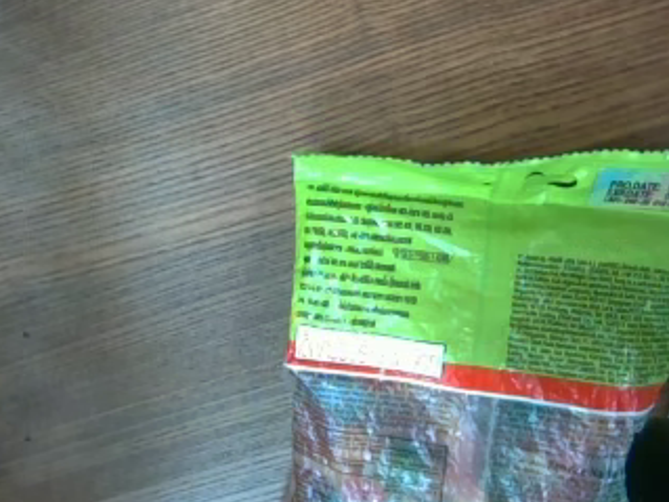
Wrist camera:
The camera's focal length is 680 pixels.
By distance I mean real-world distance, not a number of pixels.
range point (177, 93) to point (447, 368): 13.9 cm.
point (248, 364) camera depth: 26.7 cm.
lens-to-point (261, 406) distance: 26.9 cm.
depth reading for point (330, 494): 24.6 cm.
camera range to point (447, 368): 23.0 cm.
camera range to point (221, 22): 24.5 cm.
